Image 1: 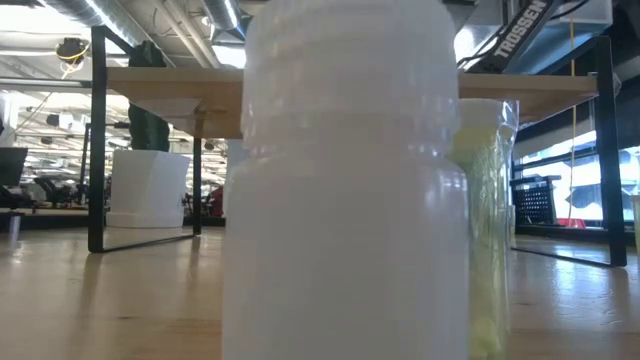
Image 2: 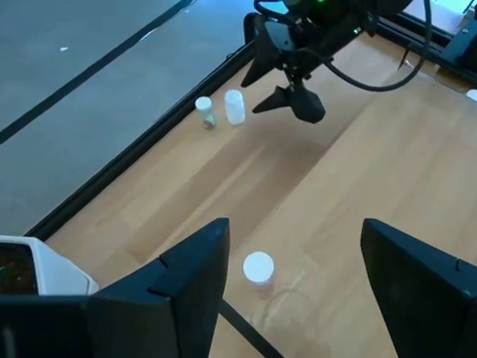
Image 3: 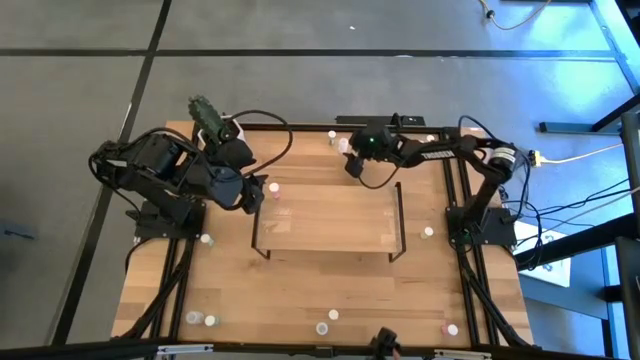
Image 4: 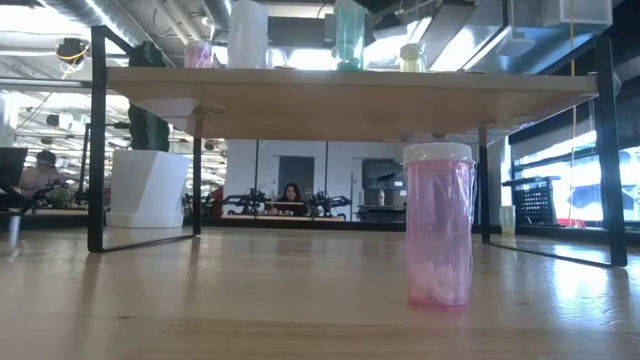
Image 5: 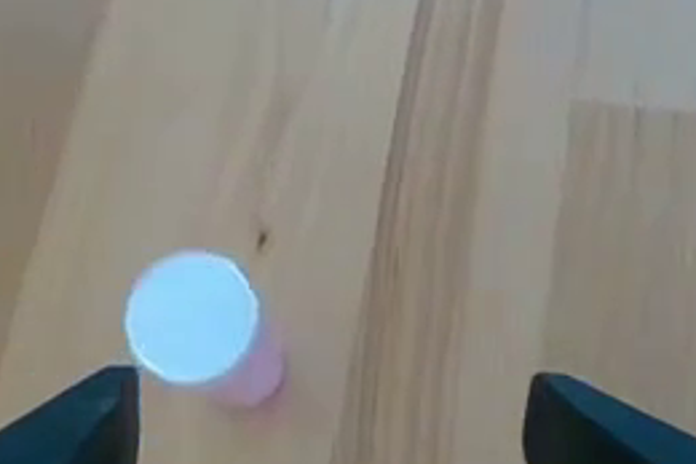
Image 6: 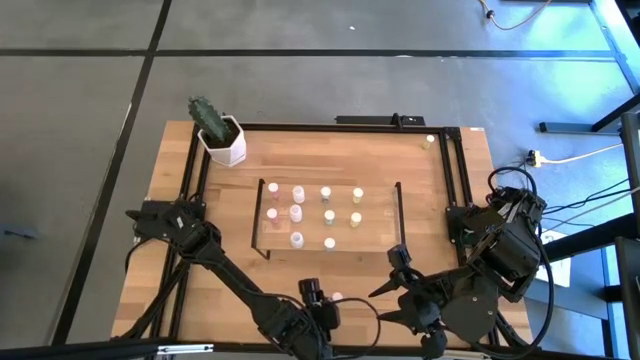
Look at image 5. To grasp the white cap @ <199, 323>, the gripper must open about 2.7 centimeters.
